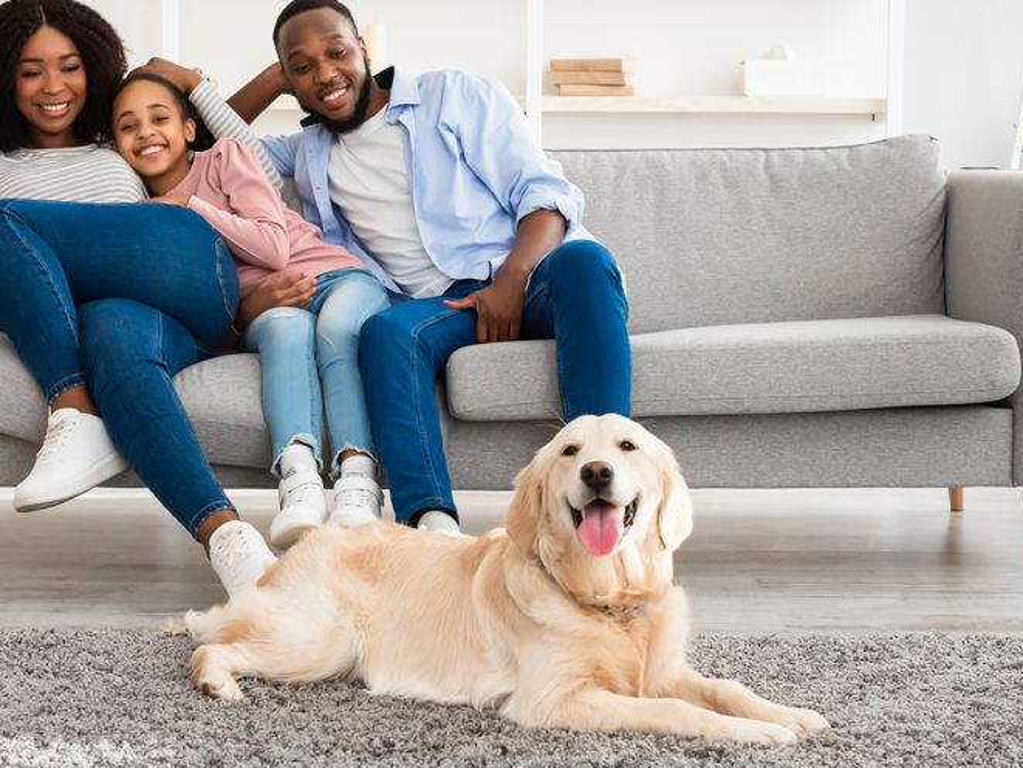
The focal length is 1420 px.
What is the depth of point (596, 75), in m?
4.613
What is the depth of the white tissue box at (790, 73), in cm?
462.9
